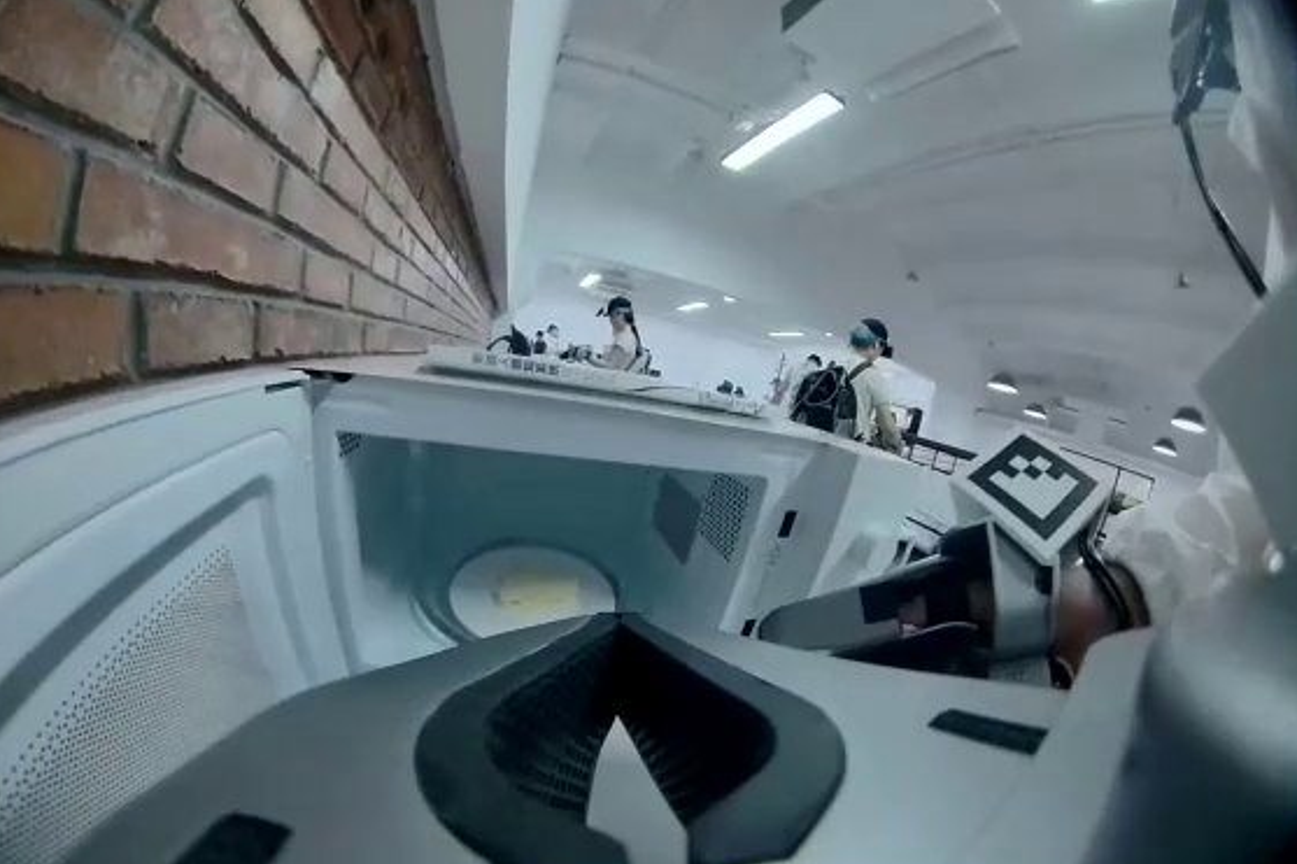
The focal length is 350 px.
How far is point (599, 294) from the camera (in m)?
3.716
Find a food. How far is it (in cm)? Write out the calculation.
Position in the image: (532, 590)
Edges: (494, 596), (578, 596)
Apparent size = 578 - 494 = 84 px
Actual size ≈ 7.9 cm
Depth = focal length × actual size / apparent size = 350 × 7.9 / 84 = 32.9 cm
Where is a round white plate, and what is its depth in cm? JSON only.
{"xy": [469, 595], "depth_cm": 29.2}
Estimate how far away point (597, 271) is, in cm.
356.0
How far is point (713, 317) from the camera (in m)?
3.874
